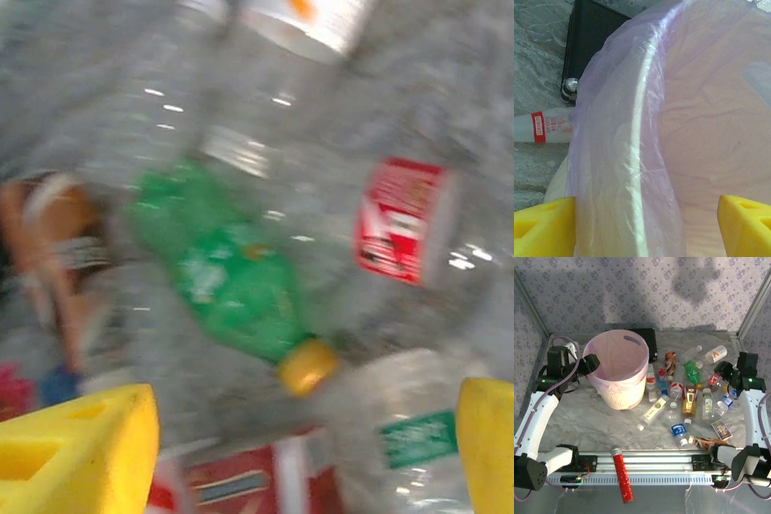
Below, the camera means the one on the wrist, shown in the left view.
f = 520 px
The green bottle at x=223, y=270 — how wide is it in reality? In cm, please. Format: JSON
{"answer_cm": 5.3}
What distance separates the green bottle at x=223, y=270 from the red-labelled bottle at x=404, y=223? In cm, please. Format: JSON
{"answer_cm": 9.8}
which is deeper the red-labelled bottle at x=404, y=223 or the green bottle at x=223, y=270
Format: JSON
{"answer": "green bottle"}
